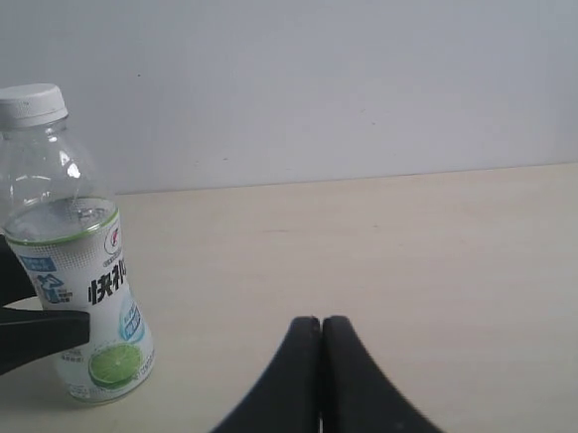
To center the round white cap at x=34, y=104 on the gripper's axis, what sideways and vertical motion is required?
left by 15.3 centimetres / up by 3.7 centimetres
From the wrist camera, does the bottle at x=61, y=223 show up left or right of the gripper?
left
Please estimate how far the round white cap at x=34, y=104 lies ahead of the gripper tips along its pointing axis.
17.4 centimetres
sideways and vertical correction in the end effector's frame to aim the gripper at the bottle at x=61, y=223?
left by 15.3 centimetres / down by 3.4 centimetres
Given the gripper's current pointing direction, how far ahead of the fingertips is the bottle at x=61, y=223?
17.8 centimetres
